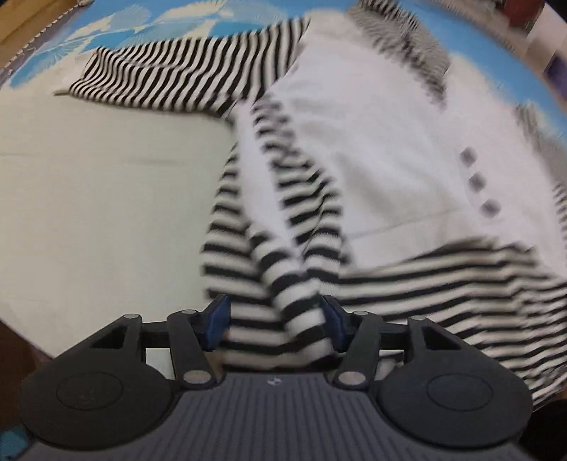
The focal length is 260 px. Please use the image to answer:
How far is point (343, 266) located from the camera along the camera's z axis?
0.611 ft

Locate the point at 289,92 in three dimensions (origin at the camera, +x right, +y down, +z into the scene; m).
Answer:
(0.012, -0.157, 0.253)

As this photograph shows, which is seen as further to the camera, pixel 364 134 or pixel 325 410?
pixel 364 134

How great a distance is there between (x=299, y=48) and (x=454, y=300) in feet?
1.182

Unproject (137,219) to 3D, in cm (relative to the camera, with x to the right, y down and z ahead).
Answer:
(-11.2, -1.5, 18.7)

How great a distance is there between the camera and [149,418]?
0.137 feet

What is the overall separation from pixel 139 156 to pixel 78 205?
0.243 feet

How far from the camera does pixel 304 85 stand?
262 millimetres

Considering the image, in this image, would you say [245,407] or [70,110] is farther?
[70,110]

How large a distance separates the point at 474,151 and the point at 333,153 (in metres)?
0.216

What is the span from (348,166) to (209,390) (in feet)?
0.688

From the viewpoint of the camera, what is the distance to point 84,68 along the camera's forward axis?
26.5 cm

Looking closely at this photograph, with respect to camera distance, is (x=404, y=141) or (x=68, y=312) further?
(x=404, y=141)

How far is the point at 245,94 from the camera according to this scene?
243 mm

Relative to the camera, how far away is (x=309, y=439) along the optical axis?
41mm

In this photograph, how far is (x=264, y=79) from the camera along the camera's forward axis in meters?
0.256

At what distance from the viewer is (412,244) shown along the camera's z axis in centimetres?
19.6

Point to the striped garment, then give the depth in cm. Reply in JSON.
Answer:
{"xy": [354, 149], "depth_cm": 23.0}
